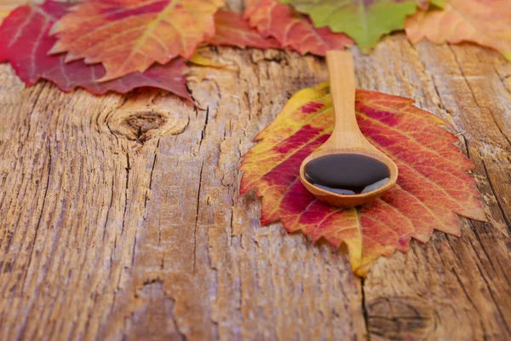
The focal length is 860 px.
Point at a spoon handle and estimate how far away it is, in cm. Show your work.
Position in the image: (342, 92)
Edge pixels: (338, 50), (346, 135)
Apparent span = sqrt((346 - 338)**2 + (135 - 50)**2) = 85 px
Real span ~ 3.2 cm
Distance = focal length * real span / apparent span = 860 * 3.2 / 85 = 32.4 cm
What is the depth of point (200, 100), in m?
0.341
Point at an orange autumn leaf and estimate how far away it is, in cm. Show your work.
Position in the image: (387, 215)
Edge pixels: (244, 157), (479, 194)
Apparent span = sqrt((479 - 244)**2 + (194 - 157)**2) = 238 px
Real span ~ 7.9 cm
Distance = focal length * real span / apparent span = 860 * 7.9 / 238 = 28.5 cm
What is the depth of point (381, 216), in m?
0.272
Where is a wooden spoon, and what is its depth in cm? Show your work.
Position in the image: (346, 134)
Edge pixels: (339, 50), (353, 205)
Apparent span = sqrt((353 - 339)**2 + (205 - 50)**2) = 156 px
Real span ~ 5.4 cm
Distance = focal length * real span / apparent span = 860 * 5.4 / 156 = 29.8 cm
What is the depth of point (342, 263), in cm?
26.4
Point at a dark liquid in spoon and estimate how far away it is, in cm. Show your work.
Position in the image: (347, 173)
Edge pixels: (305, 171), (389, 175)
Apparent span = sqrt((389 - 305)**2 + (175 - 171)**2) = 84 px
Real span ~ 2.7 cm
Distance = focal length * real span / apparent span = 860 * 2.7 / 84 = 27.6 cm
